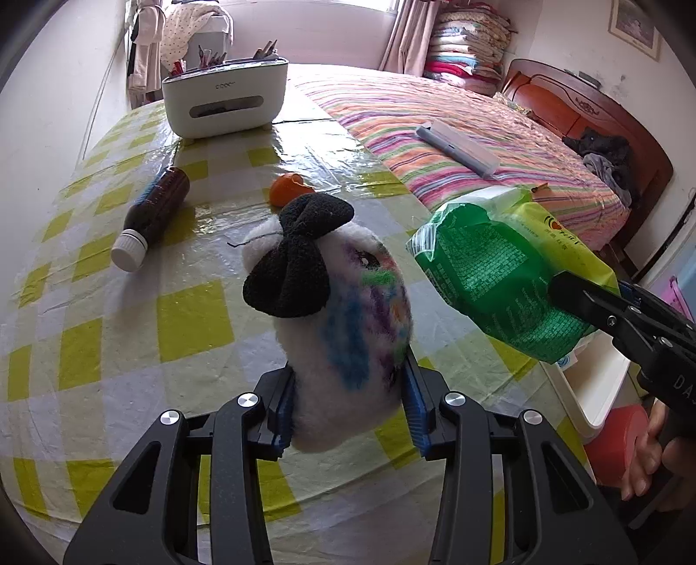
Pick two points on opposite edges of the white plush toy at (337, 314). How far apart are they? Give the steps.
Physical size ~ 5.4 cm
Edges: (276, 335), (407, 291)
Apparent size = sqrt((407 - 276)**2 + (335 - 291)**2) = 138 px
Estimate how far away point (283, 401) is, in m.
0.08
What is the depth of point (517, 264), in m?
0.11
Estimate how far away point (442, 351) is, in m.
0.18
